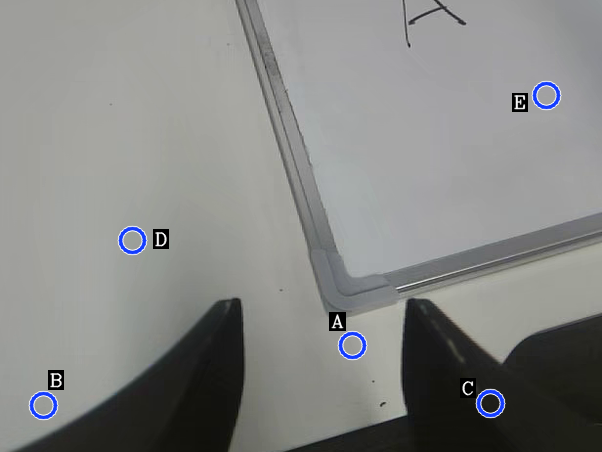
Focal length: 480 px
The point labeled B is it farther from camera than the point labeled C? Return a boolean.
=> True
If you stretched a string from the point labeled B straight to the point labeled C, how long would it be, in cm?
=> 32.4
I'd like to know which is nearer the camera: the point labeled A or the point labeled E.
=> point labeled A
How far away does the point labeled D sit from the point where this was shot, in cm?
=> 36.2
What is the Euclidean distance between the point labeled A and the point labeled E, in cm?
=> 24.6
